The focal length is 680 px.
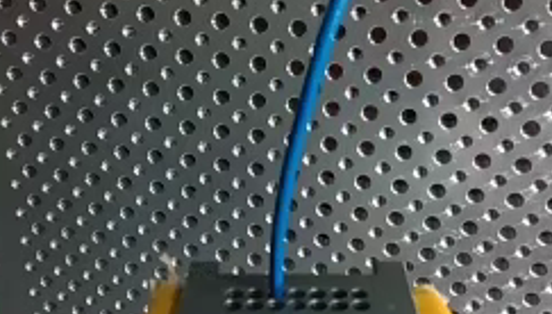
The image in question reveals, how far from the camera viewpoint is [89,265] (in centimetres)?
43.7

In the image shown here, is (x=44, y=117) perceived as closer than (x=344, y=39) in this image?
No

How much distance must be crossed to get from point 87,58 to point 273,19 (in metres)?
0.107

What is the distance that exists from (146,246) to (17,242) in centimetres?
8.9

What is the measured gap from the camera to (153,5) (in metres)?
0.360

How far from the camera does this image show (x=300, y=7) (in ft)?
1.129

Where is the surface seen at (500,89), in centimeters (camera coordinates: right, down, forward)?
(11.1, -3.3, 34.1)

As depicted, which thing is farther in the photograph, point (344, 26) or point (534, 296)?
point (534, 296)

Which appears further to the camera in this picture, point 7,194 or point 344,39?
point 7,194

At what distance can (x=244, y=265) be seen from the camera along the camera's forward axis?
41.3 cm

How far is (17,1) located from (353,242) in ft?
0.741

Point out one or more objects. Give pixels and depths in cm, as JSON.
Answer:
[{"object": "perforated worktop", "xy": [539, 144], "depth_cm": 34.5}]

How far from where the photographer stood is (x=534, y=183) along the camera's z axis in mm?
354

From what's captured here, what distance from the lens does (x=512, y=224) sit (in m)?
0.365

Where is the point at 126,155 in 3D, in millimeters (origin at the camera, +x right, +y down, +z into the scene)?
(-87, 0, 402)

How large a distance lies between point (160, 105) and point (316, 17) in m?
0.101

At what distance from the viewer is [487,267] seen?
379 millimetres

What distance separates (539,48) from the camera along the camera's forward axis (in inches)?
12.94
